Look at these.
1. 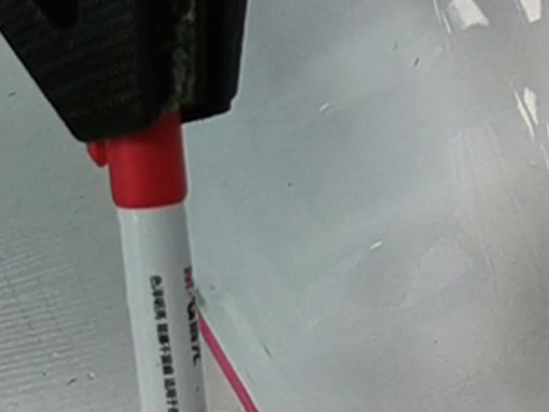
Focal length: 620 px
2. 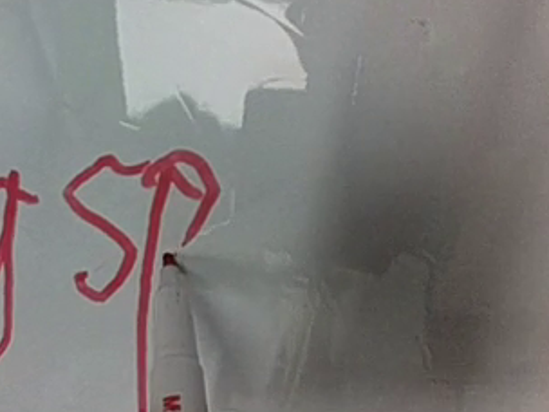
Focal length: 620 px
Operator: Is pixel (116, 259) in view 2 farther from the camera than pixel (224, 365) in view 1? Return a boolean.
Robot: False
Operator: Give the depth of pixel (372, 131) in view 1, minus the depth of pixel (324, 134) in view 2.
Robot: 7.3 centimeters
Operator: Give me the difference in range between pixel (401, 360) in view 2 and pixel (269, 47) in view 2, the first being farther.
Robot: 2.3 centimeters
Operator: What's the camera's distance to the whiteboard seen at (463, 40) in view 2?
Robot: 12.0 centimeters
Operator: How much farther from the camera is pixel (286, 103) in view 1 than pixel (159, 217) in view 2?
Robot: 7.8 centimeters
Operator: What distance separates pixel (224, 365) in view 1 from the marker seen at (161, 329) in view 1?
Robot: 18.6 centimeters
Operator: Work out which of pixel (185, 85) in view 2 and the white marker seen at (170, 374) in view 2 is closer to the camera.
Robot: The white marker seen at (170, 374) in view 2
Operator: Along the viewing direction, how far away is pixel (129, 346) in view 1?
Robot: 28.9 centimeters
